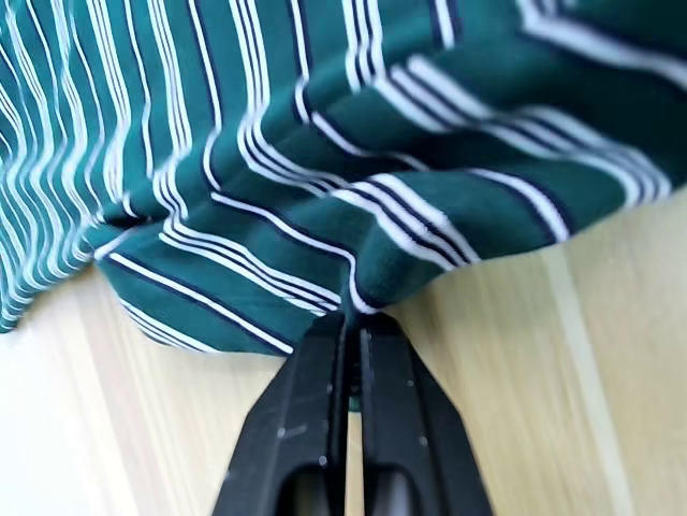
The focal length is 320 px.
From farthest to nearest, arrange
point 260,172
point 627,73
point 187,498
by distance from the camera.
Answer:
1. point 187,498
2. point 260,172
3. point 627,73

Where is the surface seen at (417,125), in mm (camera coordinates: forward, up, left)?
(70, 33, -15)

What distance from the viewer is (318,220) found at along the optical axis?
0.285ft

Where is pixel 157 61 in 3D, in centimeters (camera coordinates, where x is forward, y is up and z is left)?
(12.2, 8.2, 7.2)

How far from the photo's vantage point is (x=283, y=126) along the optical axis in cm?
8.2

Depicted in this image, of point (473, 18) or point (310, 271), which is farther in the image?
point (310, 271)

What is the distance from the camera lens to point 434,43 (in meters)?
0.070

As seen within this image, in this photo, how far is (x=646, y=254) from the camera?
0.066m

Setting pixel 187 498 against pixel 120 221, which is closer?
pixel 120 221

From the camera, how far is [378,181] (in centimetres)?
7.4

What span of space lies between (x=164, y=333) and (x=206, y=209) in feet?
0.171

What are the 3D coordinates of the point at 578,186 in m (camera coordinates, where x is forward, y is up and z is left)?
(0.061, 0.018, -0.043)

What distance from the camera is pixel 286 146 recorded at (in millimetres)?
83

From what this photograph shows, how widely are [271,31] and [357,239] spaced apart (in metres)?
0.070

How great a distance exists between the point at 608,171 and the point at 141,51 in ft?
0.520

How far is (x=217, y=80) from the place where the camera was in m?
0.110

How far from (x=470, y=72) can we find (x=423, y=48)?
0.013 metres

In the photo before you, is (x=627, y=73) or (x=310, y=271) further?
(x=310, y=271)

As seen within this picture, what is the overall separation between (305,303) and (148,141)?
83mm

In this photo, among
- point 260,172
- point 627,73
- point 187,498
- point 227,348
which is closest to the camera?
point 627,73

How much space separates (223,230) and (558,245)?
94 mm

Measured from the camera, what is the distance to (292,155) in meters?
0.083

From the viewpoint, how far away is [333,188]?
0.086 metres
